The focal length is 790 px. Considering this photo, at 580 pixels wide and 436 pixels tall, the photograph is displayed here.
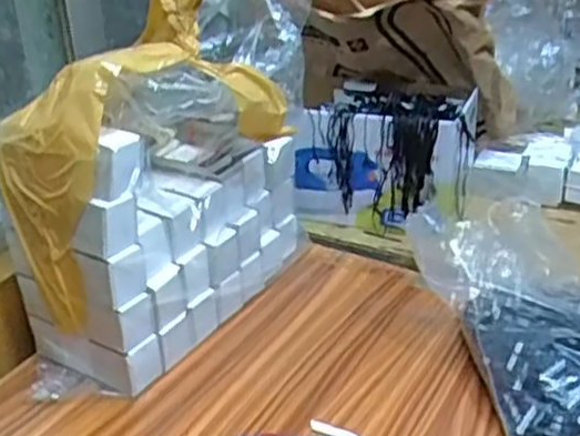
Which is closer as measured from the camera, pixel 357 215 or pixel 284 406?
pixel 284 406

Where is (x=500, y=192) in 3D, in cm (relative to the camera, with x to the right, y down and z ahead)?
(23.1, -2.8, 86.5)

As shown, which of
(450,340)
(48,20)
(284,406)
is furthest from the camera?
(48,20)

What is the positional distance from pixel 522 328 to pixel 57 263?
1.243 feet

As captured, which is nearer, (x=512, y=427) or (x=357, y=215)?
(x=512, y=427)

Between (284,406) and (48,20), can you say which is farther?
(48,20)

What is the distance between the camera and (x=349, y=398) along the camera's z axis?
0.653 m

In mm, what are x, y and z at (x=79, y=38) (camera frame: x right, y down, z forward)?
(-225, -192, 835)

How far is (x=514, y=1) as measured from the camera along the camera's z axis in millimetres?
949

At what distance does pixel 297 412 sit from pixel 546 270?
0.253 metres

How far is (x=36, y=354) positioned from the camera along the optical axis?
730mm

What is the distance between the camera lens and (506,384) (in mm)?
607

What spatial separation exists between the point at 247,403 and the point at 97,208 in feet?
0.663

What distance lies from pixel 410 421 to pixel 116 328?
0.247 m

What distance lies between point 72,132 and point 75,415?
23.8 centimetres

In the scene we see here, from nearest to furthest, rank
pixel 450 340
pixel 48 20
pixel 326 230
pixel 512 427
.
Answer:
pixel 512 427
pixel 450 340
pixel 48 20
pixel 326 230

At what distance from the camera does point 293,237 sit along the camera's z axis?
84.6 cm

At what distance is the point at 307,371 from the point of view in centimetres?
68.2

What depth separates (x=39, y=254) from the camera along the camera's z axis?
0.645 metres

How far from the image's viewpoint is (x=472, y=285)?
2.486 ft

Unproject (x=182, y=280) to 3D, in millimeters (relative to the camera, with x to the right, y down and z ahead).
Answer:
(-94, 54, 685)

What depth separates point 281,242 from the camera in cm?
82.2

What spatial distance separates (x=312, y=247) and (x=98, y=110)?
1.138 ft
